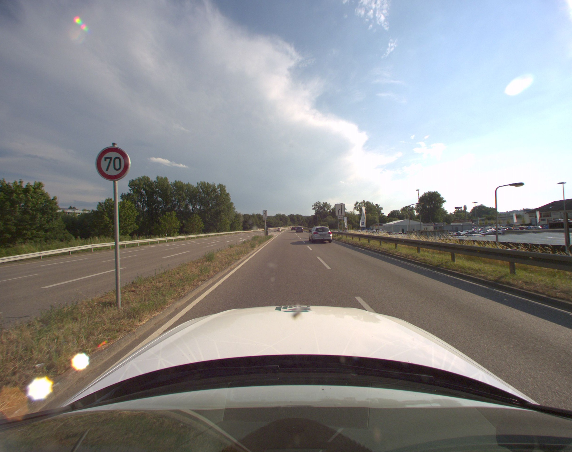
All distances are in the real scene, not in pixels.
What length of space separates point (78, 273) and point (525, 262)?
47.3 feet

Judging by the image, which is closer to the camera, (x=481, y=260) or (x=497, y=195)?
(x=481, y=260)

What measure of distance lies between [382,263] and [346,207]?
68.5 feet

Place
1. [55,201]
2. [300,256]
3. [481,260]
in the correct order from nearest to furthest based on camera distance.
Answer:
[481,260]
[300,256]
[55,201]

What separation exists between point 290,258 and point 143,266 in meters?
6.43

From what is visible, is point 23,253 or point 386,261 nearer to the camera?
point 386,261

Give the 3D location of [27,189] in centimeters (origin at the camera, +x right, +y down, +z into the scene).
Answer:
(-3278, -428, 2671)

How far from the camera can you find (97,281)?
6.75 m

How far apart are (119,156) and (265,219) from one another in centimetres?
2515

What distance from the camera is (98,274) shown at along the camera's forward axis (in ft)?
26.4

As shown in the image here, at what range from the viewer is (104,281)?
264 inches

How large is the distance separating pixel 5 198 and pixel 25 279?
28.8m

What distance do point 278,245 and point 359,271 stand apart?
1122 centimetres

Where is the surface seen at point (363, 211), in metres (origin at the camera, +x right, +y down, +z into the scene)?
(14.39, -2.62, 42.05)

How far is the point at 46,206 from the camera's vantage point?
26.5 meters

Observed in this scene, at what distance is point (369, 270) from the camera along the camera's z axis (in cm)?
723

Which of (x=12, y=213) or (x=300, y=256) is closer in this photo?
(x=300, y=256)

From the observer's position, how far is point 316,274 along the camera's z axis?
22.2 feet

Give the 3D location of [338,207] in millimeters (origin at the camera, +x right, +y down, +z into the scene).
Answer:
(6550, -2236, 28716)

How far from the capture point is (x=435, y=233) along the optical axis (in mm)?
21137

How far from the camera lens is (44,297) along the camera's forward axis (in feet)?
17.2

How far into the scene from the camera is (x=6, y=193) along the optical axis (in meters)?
25.2

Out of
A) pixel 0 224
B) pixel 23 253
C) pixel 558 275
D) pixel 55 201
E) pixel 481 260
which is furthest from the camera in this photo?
pixel 55 201
